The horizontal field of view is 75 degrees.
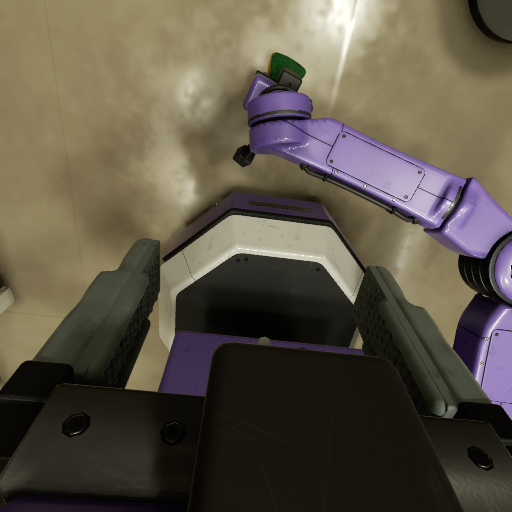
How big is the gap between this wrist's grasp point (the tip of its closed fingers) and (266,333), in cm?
60.1

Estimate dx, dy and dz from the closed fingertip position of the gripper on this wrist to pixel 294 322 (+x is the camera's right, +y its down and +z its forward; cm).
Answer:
(8.1, 13.4, 56.3)

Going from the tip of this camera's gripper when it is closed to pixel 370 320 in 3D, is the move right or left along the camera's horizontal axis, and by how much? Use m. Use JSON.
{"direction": "right", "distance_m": 0.047}

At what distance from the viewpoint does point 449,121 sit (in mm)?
754

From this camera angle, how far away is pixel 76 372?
83 millimetres

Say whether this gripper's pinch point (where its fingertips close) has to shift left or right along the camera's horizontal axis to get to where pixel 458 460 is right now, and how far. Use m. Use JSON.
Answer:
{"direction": "right", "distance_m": 0.037}

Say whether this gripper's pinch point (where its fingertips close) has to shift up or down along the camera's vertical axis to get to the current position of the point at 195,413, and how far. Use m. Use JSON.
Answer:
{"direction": "down", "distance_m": 0.021}

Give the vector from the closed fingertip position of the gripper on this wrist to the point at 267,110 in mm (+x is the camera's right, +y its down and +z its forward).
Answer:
(11, -177, 222)

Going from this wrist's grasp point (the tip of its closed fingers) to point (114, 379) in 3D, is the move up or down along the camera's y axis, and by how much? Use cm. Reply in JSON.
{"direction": "down", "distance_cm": 2.9}

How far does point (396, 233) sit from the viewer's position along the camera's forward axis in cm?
89.2

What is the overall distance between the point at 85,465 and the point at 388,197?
0.399 m

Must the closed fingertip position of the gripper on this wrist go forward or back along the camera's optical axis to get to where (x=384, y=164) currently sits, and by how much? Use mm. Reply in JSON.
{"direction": "forward", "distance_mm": 230}

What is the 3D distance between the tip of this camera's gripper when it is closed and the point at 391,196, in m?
0.294

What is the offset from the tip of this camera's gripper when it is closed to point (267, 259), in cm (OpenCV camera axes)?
(2.0, -0.4, 48.6)

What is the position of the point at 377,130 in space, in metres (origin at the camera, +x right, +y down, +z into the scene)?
(0.280, -0.289, 0.764)

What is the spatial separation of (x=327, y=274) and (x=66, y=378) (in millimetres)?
610

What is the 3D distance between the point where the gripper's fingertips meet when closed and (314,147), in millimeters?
281

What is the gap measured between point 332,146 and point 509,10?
0.484 meters

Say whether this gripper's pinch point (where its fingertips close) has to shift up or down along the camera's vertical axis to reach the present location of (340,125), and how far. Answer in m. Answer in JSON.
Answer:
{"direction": "up", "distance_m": 0.163}

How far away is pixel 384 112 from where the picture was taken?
74.5 cm
